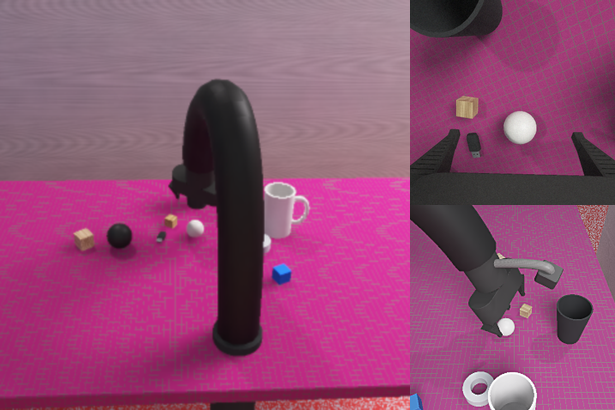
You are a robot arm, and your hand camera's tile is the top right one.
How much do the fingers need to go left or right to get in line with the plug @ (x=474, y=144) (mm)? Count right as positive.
-54
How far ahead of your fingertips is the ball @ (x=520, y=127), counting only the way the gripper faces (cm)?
2.7
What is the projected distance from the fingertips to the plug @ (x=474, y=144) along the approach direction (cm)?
4.9
